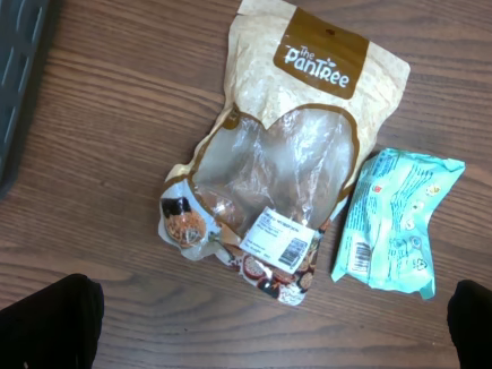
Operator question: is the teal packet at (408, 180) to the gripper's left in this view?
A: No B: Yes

A

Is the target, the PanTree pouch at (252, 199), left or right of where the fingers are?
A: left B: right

A

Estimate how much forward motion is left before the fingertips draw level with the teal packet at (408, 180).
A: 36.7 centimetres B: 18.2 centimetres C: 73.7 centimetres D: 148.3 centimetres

B

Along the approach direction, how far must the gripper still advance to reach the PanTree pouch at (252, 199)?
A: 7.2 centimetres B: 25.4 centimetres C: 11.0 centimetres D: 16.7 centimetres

D

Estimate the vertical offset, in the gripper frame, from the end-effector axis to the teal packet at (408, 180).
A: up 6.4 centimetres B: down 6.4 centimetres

B

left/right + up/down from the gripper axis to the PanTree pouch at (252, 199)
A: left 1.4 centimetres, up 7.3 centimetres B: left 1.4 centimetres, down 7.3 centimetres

B

